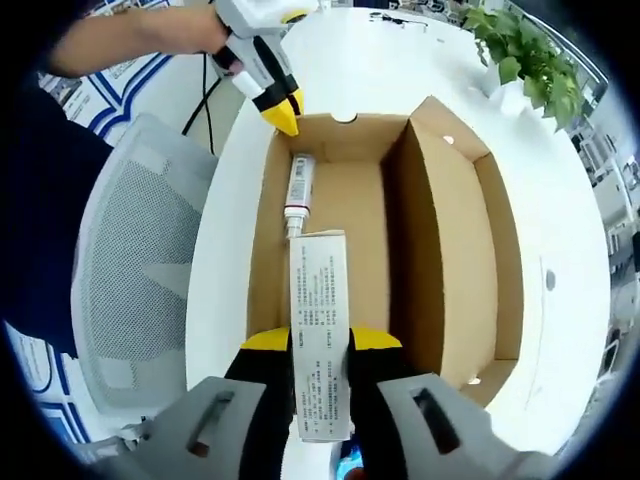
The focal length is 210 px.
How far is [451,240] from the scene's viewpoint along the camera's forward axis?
16.1 cm

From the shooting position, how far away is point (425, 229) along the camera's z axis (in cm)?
17.7

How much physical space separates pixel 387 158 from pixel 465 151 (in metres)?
0.125

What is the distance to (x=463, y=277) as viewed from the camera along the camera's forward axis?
0.158 metres

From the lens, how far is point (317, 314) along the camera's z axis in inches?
3.53

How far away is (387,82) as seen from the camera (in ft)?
1.153

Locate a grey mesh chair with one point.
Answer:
(130, 290)

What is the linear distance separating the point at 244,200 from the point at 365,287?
0.656ft

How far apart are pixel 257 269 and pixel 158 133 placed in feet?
0.885

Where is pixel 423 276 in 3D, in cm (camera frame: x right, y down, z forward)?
(9.4, 3.7, 17.4)

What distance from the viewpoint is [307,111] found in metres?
0.331

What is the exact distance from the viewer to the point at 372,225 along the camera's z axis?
0.250m

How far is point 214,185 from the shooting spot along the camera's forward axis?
300 millimetres

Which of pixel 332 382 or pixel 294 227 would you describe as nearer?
pixel 332 382

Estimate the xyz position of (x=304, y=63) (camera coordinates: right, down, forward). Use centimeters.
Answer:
(-4.1, -44.3, 40.5)

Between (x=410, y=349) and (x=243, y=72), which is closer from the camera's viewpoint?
(x=243, y=72)

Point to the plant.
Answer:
[520, 51]

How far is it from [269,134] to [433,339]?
36.2cm

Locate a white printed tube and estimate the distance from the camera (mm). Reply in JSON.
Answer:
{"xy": [299, 184], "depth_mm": 247}
